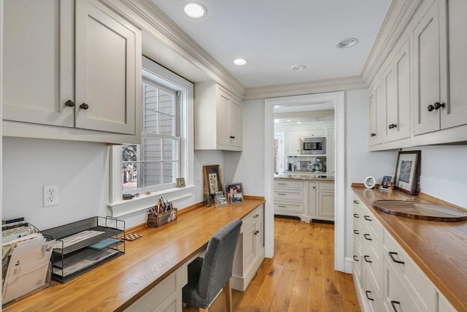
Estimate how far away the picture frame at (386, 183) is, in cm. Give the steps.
Opposite edges: (386, 175), (386, 189)
Actual size ≈ 15.9 cm
Size in pixels = 189 − 175 = 14 px
Focal length ≈ 230 px
Distance from the camera = focal length × actual size ÷ size in pixels = 230 × 15.9 ÷ 14 = 261.2 cm
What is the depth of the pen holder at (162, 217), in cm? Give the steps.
Opposite edges: (146, 221), (177, 215)
Actual size ≈ 24.7 cm
Size in pixels = √((177 − 146)² + (221 − 215)²) = 32 px
Distance from the camera = focal length × actual size ÷ size in pixels = 230 × 24.7 ÷ 32 = 177.5 cm
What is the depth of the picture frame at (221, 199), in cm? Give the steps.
Opposite edges: (220, 191), (220, 206)
Actual size ≈ 17.3 cm
Size in pixels = 206 − 191 = 15 px
Distance from the camera = focal length × actual size ÷ size in pixels = 230 × 17.3 ÷ 15 = 265.3 cm
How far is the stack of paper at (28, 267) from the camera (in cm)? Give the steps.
Opposite edges: (54, 240), (2, 305)
Actual size ≈ 32.2 cm
Size in pixels = √((54 − 2)² + (305 − 240)²) = 83 px
Distance from the camera = focal length × actual size ÷ size in pixels = 230 × 32.2 ÷ 83 = 89.2 cm
